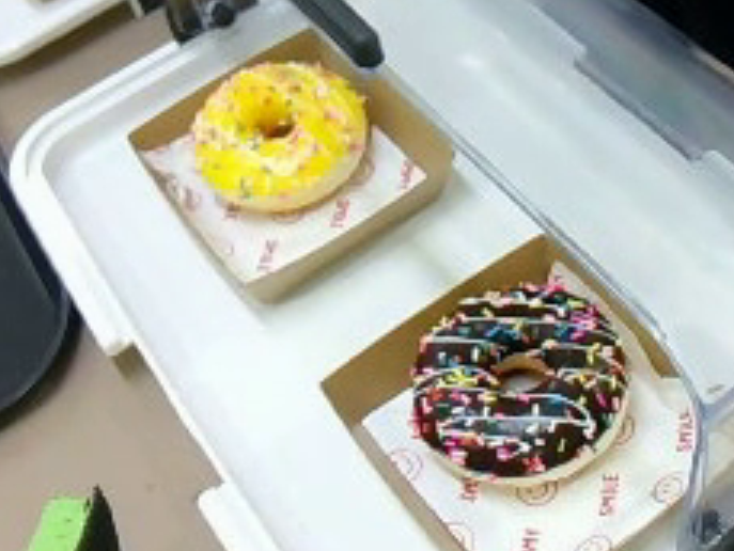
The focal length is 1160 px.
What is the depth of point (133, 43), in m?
0.728
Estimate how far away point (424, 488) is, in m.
0.485
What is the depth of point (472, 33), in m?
0.688
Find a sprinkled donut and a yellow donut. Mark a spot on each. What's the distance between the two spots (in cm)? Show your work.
Sprinkled donut: pixel (520, 389), depth ≈ 48.4 cm
Yellow donut: pixel (280, 132), depth ≈ 62.8 cm
Offset in the image plane ≈ 17.0 cm
Depth offset = 62.8 − 48.4 = 14.4 cm
Distance = √(offset in the image plane² + depth offset²) = √(17.0² + 14.4²) = 22.3 cm
